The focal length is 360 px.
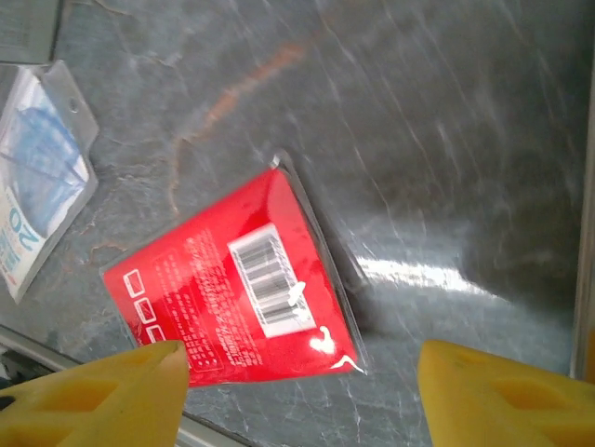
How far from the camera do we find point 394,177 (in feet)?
0.380

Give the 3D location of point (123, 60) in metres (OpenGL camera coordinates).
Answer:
(-0.083, 0.074, -0.167)

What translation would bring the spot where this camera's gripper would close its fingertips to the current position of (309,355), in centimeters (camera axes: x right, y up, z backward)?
(0.3, -1.7, -4.7)

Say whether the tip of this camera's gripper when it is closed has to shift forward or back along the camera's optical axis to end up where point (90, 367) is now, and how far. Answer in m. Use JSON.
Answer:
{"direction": "back", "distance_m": 0.018}

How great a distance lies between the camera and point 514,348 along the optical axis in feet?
0.362

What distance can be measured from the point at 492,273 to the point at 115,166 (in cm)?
18.4

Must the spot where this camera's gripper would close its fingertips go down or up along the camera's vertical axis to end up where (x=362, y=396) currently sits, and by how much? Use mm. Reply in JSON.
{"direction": "down", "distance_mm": 37}

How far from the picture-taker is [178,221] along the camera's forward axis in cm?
17.9

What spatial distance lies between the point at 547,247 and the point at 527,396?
0.045 m

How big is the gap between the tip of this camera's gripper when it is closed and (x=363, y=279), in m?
0.047

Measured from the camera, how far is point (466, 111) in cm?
10.0

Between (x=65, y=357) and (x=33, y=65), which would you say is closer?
(x=33, y=65)

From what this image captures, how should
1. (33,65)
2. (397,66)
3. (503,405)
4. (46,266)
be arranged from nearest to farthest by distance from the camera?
(503,405), (397,66), (33,65), (46,266)

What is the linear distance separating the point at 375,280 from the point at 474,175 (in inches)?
1.95

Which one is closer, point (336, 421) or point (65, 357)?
point (336, 421)

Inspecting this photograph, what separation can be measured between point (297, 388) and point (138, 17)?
0.587 feet

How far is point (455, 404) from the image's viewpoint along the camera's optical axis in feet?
0.241

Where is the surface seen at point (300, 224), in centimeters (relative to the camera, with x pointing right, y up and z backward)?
(0.0, -0.2, -13.4)

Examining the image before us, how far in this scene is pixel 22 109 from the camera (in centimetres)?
22.3

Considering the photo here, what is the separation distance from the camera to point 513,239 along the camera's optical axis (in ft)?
0.337

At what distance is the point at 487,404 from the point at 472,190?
0.062 meters

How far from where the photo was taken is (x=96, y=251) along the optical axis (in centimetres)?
23.3

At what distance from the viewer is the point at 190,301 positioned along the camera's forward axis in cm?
17.7

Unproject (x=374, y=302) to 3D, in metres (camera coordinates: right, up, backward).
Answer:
(0.027, -0.030, -0.133)

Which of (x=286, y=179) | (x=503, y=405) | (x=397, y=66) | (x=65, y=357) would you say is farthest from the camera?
(x=65, y=357)

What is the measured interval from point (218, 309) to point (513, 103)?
0.451 feet
